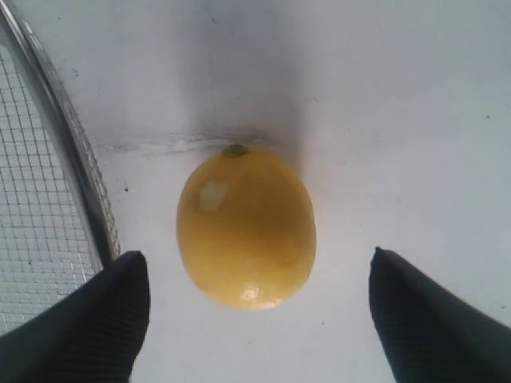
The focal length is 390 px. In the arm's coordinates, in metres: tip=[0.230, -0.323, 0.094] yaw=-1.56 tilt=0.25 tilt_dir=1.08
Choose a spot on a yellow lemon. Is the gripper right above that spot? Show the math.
Yellow lemon: pixel (246, 227)
Spot straight below the gripper: (267, 260)
Error right in the image: about -0.007 m
Error up in the image: about 0.011 m
Image right, in the arm's axes = (cos(yaw), sin(yaw)) = (cos(-1.56), sin(-1.56)) = (0.011, -1.000)
Image up, in the arm's axes = (-sin(yaw), cos(yaw)) = (1.000, 0.011)
Move = error right * image right + error up * image up = -0.007 * (0.011, -1.000) + 0.011 * (1.000, 0.011) = (0.011, 0.007) m
New position = tip + move = (0.230, -0.323) + (0.011, 0.007) = (0.241, -0.316) m
Length of the move = sqrt(0.011^2 + 0.007^2) = 0.013 m
Lined up (within 0.02 m)? 0.013 < 0.02, so yes
